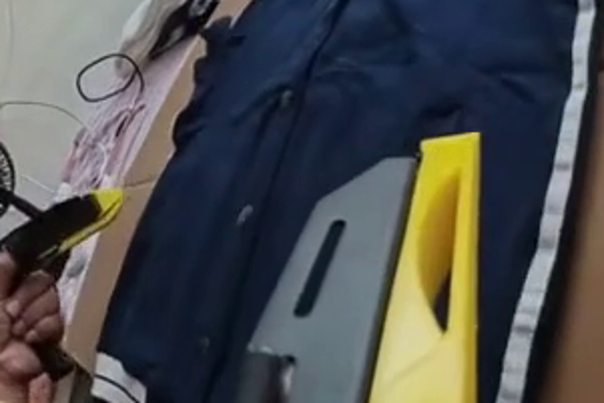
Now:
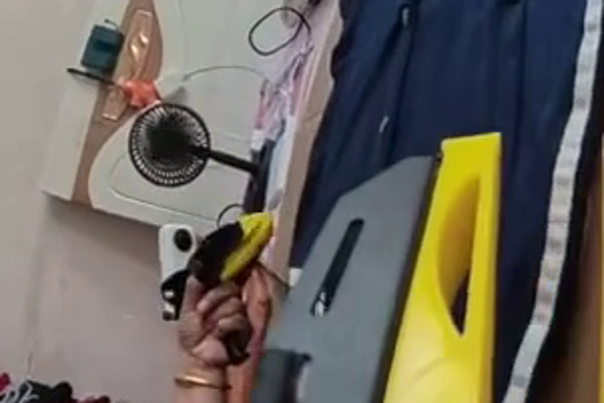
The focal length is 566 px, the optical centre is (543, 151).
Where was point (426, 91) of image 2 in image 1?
[303, 189]
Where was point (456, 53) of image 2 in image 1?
[358, 154]
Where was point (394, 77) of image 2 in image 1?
[264, 164]
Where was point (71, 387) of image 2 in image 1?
out of view
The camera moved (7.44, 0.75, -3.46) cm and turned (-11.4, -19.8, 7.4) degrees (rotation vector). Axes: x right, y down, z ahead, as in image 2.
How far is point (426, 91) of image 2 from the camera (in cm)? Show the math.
Match in image 1: (303, 189)
Lens distortion: too large to triangulate
Depth by eye ≈ 49.4 cm
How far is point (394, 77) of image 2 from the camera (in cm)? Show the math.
Match in image 1: (264, 164)
Lens distortion: too large to triangulate
Depth by eye ≈ 57.9 cm
